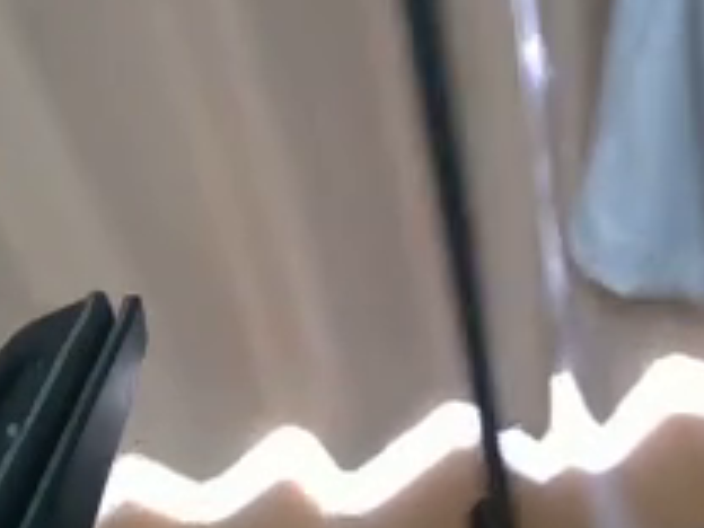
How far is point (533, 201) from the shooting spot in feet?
3.138

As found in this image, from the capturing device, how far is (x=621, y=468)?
1.101 m

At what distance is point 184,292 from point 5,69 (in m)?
0.261

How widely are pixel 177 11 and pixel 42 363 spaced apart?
2.435 ft

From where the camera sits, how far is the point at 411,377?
1.126 metres

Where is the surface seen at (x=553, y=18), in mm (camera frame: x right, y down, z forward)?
(153, -186, 844)

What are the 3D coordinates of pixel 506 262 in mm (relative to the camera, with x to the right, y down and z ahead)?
(141, -2, 1004)

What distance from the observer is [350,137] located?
3.061 feet

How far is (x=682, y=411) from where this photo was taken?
1.133 m

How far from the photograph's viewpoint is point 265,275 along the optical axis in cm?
101.2

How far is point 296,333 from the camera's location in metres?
1.048

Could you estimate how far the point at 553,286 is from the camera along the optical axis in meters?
1.027

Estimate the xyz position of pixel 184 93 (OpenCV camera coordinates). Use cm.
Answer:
(-13.0, -13.3, 89.8)

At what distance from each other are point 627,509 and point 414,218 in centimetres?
36.1

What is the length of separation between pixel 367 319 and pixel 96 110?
0.314m

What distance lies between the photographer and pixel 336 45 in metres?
0.880

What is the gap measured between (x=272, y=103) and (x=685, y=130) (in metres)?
0.315

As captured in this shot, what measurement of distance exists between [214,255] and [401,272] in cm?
17.3
